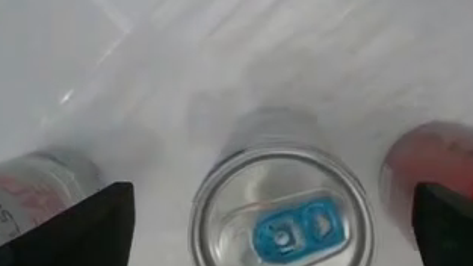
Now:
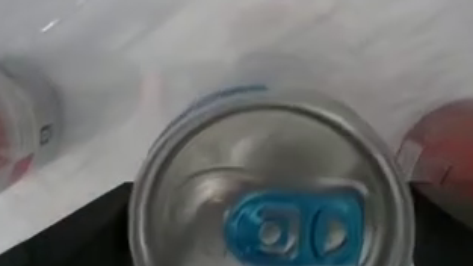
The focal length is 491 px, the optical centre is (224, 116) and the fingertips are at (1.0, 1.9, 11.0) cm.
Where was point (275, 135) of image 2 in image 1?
[270, 174]
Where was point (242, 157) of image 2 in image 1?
[252, 195]
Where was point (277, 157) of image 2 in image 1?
[274, 189]
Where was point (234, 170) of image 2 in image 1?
[250, 205]
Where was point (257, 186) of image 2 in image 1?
[266, 211]
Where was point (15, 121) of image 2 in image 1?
[70, 196]
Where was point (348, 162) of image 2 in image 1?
[319, 180]
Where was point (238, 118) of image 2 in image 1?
[244, 170]
